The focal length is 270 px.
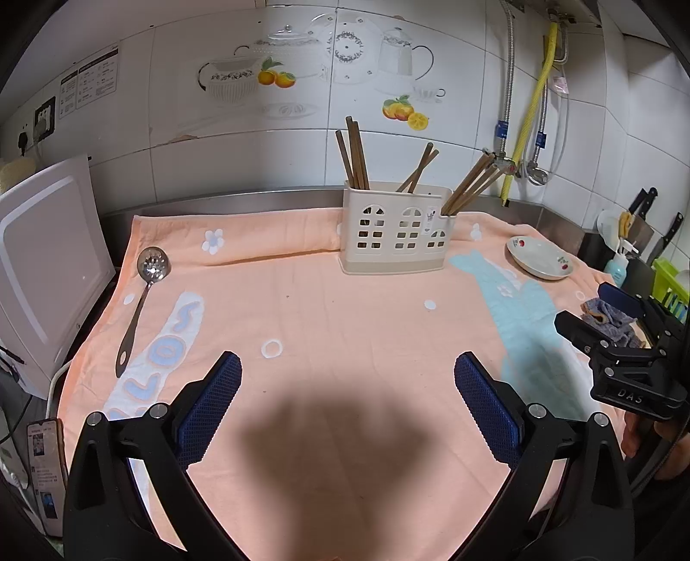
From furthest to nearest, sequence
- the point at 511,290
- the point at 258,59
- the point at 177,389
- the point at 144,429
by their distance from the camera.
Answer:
the point at 511,290
the point at 258,59
the point at 177,389
the point at 144,429

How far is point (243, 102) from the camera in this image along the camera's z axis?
35.0cm

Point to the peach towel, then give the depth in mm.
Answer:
(345, 328), 335 mm

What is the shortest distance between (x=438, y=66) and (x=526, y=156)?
12.77 inches

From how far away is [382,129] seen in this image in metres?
0.44

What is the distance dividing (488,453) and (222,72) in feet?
2.07

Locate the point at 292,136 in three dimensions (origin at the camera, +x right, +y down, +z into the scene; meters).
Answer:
(-0.097, -0.248, 0.409)

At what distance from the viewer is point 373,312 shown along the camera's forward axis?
36.5 cm

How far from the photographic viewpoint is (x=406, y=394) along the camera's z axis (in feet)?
0.84

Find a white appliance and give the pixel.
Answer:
(43, 276)

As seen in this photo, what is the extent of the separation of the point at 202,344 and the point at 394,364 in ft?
0.77

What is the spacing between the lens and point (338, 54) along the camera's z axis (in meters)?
0.34

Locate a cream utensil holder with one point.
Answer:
(397, 235)

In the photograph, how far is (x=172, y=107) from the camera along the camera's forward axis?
0.31 metres

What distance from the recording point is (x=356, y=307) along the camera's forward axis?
1.213ft

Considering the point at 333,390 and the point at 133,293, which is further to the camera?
the point at 133,293

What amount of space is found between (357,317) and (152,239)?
388mm

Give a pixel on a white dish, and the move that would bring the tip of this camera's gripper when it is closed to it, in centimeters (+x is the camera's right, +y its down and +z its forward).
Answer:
(539,259), offset (47.4, -8.3, 40.1)

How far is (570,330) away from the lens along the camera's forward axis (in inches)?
5.49

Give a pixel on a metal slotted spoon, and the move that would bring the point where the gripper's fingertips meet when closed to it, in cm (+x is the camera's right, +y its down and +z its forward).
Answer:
(138, 302), offset (-33.4, 0.3, 19.7)

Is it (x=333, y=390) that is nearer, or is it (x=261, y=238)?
(x=333, y=390)

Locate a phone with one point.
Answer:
(43,471)

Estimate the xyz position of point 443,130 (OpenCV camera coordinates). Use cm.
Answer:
(19.8, -30.6, 46.2)
